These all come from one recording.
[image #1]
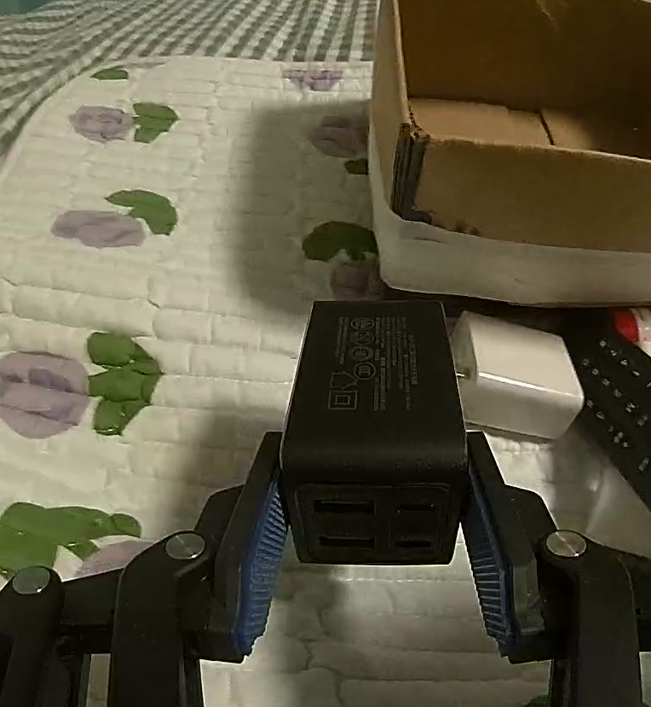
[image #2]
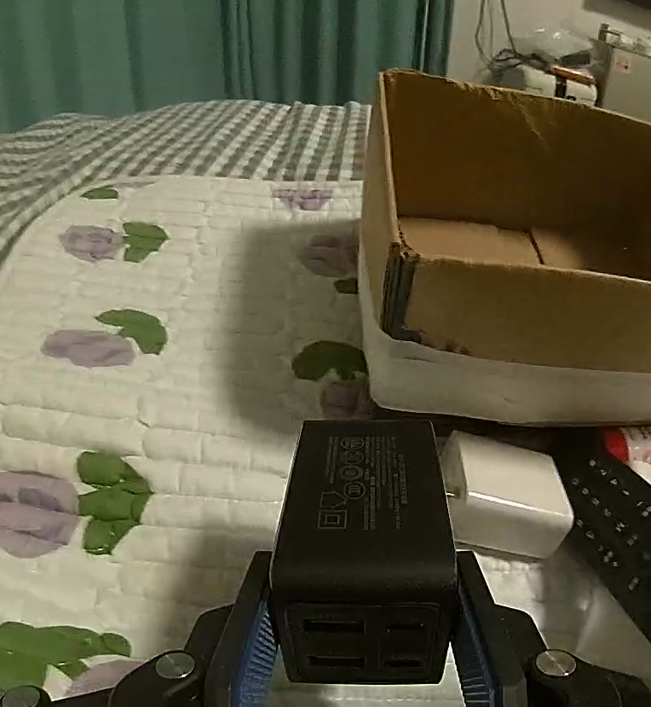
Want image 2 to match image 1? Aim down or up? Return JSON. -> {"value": "down"}
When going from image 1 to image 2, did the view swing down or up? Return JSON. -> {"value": "up"}
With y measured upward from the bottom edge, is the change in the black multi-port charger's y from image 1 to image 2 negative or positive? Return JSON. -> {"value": "negative"}
